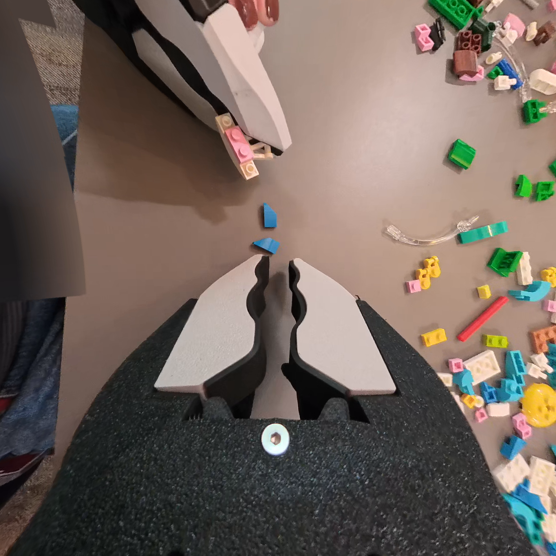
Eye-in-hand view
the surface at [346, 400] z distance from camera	6.2cm
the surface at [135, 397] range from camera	6.0cm
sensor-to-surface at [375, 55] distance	16.3cm
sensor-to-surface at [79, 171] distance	13.8cm
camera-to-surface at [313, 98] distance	15.7cm
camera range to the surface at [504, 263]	16.9cm
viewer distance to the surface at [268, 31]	15.3cm
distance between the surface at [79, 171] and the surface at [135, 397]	14.6cm
